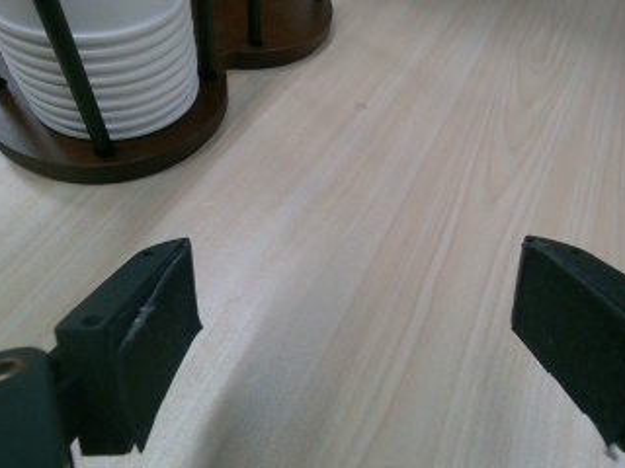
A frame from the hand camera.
Looking at this photo, what's the depth of pixel column 282, row 133? Answer: Pixel column 282, row 133 sits about 20.5 cm away.
Looking at this photo, what's the depth of pixel column 313, row 203? Answer: Pixel column 313, row 203 sits about 18.4 cm away.
Looking at this photo, what's the depth of pixel column 458, row 377? Answer: Pixel column 458, row 377 sits about 14.9 cm away.
Looking at this photo, what's the depth of pixel column 116, row 361? Answer: Pixel column 116, row 361 sits about 6.3 cm away.
Looking at this photo, what's the depth of pixel column 0, row 90? Answer: Pixel column 0, row 90 sits about 18.3 cm away.
Looking at this photo, what's the depth of pixel column 165, row 332? Answer: Pixel column 165, row 332 sits about 8.0 cm away.
